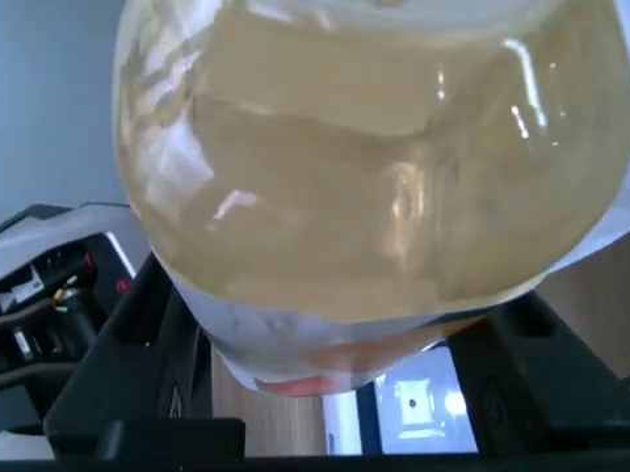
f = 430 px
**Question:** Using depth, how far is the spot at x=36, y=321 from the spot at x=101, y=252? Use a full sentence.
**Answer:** Taking depth into account, the spot at x=36, y=321 and the spot at x=101, y=252 are 6.6 inches apart.

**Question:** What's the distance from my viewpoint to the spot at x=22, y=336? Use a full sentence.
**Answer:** Seen from the camera, the spot at x=22, y=336 lies at a depth of 27.1 inches.

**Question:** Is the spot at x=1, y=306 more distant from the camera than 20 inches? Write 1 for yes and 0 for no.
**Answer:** 1

